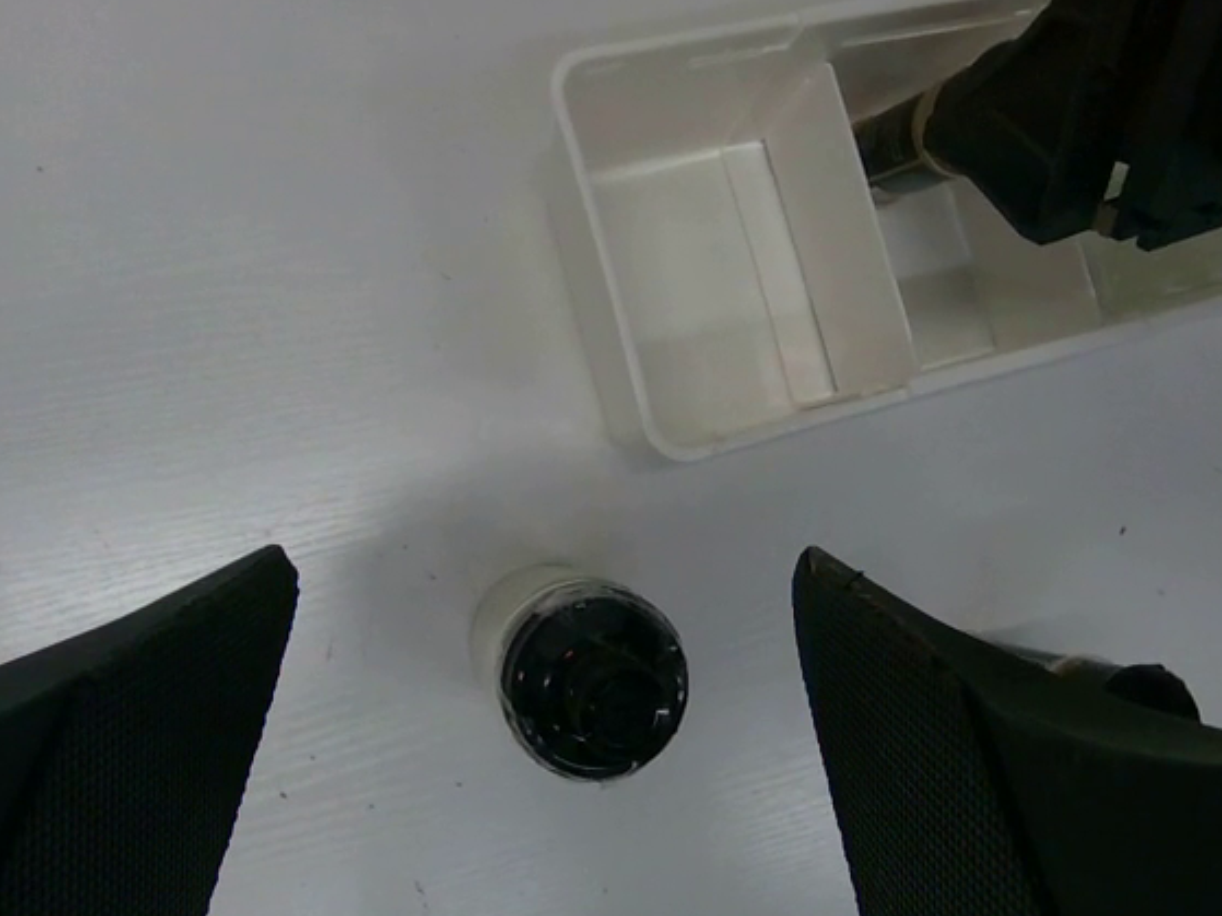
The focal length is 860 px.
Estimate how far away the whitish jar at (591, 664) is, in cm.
25.6
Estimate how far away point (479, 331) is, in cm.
36.6
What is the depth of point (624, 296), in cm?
37.6
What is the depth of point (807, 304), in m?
0.390
